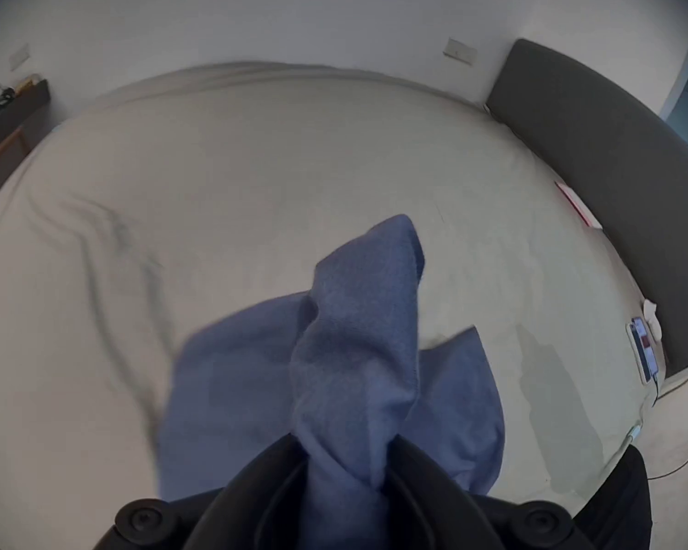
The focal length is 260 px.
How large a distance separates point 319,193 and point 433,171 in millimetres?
244

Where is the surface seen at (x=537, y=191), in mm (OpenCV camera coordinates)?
(519, -242, 564)

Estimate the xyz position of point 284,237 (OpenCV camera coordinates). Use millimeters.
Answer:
(-66, -43, 283)

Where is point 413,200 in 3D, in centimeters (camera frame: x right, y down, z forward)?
(10.3, -11.3, 37.5)

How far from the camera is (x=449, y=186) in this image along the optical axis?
16.91 inches

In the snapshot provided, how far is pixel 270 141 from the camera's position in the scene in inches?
16.17

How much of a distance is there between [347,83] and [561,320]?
3.002 ft

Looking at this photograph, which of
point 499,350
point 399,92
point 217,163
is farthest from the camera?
point 399,92

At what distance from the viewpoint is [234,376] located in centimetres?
18.4

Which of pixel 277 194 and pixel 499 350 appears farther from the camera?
pixel 277 194

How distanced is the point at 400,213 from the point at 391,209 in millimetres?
14

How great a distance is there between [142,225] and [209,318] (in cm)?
17.2

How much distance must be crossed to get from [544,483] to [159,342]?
416 millimetres

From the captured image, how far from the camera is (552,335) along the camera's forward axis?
0.919 ft

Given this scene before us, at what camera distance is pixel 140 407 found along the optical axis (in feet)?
0.488

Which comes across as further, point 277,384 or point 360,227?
point 360,227

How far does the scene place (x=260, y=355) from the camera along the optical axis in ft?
0.643

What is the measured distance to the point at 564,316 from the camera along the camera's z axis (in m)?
0.309

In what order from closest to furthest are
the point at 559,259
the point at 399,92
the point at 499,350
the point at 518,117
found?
the point at 499,350
the point at 559,259
the point at 399,92
the point at 518,117

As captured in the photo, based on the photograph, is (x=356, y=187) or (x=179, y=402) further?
(x=356, y=187)

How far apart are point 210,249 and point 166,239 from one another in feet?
0.198

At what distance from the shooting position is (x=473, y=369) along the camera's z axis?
0.703ft

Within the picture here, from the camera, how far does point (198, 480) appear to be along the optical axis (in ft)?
0.419
